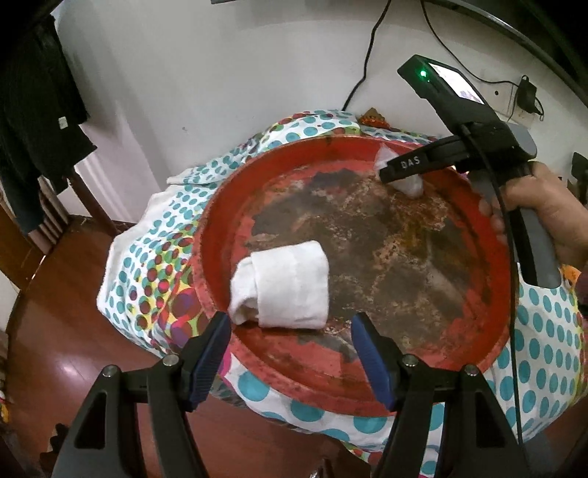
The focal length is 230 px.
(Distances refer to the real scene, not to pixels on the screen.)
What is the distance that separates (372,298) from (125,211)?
4.311ft

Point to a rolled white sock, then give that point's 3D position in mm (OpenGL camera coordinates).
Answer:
(290, 283), at (0, -19, -142)

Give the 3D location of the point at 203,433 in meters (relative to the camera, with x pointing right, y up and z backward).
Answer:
(-0.321, -0.661, -0.588)

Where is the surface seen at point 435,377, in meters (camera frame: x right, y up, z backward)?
(0.056, -0.048, -0.064)

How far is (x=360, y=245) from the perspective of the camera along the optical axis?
0.691 feet

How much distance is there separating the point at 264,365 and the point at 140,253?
1.275 feet

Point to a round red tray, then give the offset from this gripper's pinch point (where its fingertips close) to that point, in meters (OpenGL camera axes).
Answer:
[206, 235], offset (-0.075, 0.051, -0.063)

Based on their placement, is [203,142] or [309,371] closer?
[309,371]

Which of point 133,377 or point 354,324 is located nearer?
point 133,377

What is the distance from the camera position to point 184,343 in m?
0.169

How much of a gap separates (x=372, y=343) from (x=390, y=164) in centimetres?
15.8

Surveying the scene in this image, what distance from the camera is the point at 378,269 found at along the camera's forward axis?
19.3 cm

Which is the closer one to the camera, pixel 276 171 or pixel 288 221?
pixel 288 221

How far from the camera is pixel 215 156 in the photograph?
0.590 m

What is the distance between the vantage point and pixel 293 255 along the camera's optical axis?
0.499 feet

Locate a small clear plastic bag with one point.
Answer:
(410,186)

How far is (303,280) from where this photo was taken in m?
0.144

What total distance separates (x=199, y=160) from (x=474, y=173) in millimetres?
688

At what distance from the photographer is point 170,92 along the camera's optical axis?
0.431 m

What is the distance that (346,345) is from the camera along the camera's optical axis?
0.155m
